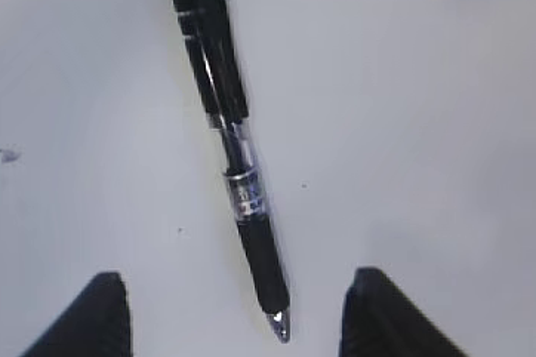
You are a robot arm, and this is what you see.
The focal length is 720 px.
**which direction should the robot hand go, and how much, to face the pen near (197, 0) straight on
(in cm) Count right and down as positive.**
(-0.9, -1.9)

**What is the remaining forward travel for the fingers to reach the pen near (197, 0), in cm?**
12.3

